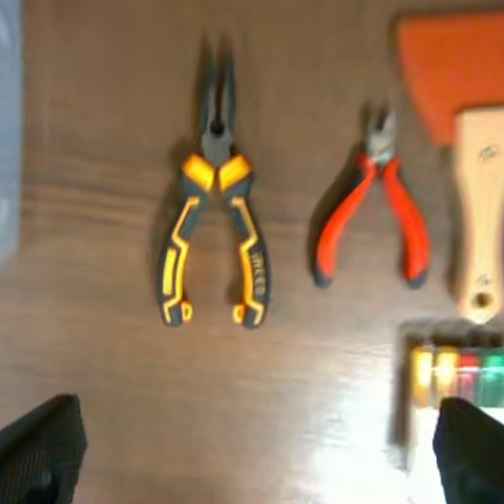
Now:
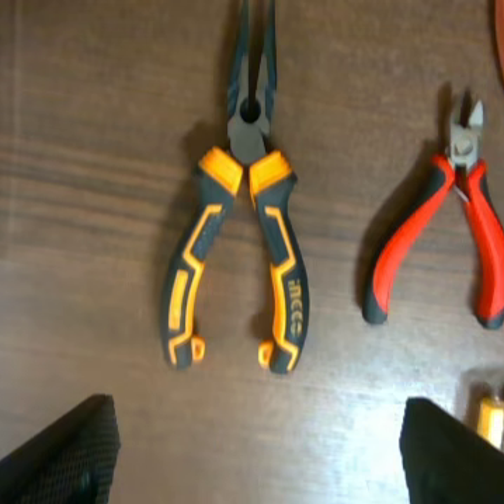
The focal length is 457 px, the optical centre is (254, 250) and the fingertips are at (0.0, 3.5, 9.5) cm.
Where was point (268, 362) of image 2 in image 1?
[242, 320]
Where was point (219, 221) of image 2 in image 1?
[198, 210]
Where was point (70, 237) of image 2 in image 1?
[86, 229]
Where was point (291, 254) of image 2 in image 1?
[253, 233]
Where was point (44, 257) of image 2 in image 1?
[66, 245]
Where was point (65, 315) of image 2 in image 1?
[83, 289]
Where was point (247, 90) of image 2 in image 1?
[215, 112]
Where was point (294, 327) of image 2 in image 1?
[259, 290]
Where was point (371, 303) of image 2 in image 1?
[319, 272]
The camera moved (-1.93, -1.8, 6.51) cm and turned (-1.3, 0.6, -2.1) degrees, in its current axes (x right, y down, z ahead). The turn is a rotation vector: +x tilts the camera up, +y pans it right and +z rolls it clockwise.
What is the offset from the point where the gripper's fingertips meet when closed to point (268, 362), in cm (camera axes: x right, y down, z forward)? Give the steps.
In image 1: (242, 320)
Lens distortion: small
With the camera's turn undone = (242, 320) rotated by (1.3, -0.6, 2.1) degrees = (235, 309)
Disparity in y = 309 - 362 = -53 px
Pixels from centre = 309 - 250 = 59 px
Depth = (focal length × move down - pixels from centre × move ahead) / disparity = (457 × (-1.8) - 59 × 6.51) / (-53) = (-822.6 - 384.09) / (-53) = -1206.69 / (-53) = 22.8 cm
Right of the camera = (x - centre x) × depth / focal length = (268 - 254) × 22.8 / 457 = 0.7 cm
Down from the camera = (y - centre y) × depth / focal length = (362 - 250) × 22.8 / 457 = 5.6 cm
Offset = (right, down, depth) - fingertips = (0.7, 5.6, 22.8) - (0.0, 3.5, 9.5) = (0.7, 2.1, 13.3) cm
If I closed now, would that point be between the fingertips? no
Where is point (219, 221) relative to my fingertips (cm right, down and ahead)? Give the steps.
In image 1: (198, 210)
Lens distortion: small
With the camera's turn undone = (198, 210) rotated by (1.3, -0.6, 2.1) degrees = (195, 197)
Disparity in x = 195 - 219 = -24 px
Pixels from centre = 195 - 254 = -59 px
Depth = (focal length × move right - pixels from centre × move ahead) / disparity = (457 × (-1.93) - (-59) × 6.51) / (-24) = (-882.01 - (-384.09)) / (-24) = -497.92 / (-24) = 20.7 cm
Right of the camera = (x - centre x) × depth / focal length = (219 - 254) × 20.7 / 457 = -1.6 cm
Down from the camera = (y - centre y) × depth / focal length = (221 - 250) × 20.7 / 457 = -1.3 cm
Offset = (right, down, depth) - fingertips = (-1.6, -1.3, 20.7) - (0.0, 3.5, 9.5) = (-1.6, -4.8, 11.2) cm
If I closed now, would that point be between the fingertips? no
